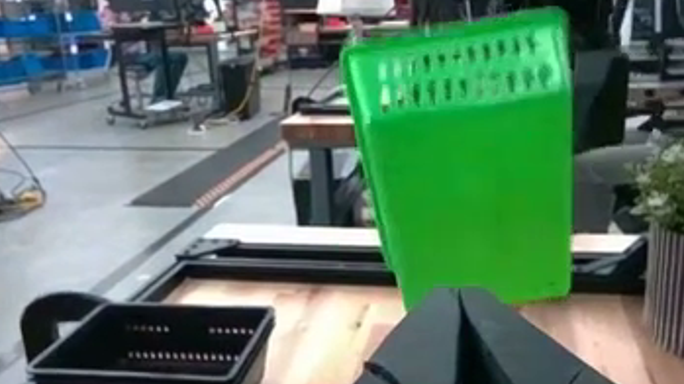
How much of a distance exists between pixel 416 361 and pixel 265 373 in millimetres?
520

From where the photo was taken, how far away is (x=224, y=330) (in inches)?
21.90

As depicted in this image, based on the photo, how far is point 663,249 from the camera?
524mm

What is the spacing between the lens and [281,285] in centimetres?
74.1

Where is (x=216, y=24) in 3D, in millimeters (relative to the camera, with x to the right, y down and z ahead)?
(-971, -1320, 5155)

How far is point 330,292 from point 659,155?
375 mm

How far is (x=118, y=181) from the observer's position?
163.43 inches

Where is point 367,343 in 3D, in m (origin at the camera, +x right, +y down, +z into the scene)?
(0.026, 0.144, 0.602)

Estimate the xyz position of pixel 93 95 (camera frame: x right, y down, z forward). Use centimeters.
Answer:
(-223.1, -87.6, 600.8)

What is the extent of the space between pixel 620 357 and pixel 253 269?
41.7 cm

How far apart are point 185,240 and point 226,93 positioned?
2.462 meters

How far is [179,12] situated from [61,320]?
4.842 meters

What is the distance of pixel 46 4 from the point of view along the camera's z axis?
526.1cm

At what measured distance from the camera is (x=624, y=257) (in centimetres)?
65.2

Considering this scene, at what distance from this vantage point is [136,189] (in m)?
3.944

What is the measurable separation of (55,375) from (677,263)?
19.50 inches

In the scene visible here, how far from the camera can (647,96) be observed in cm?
36.3

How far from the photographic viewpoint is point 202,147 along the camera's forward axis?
4748mm
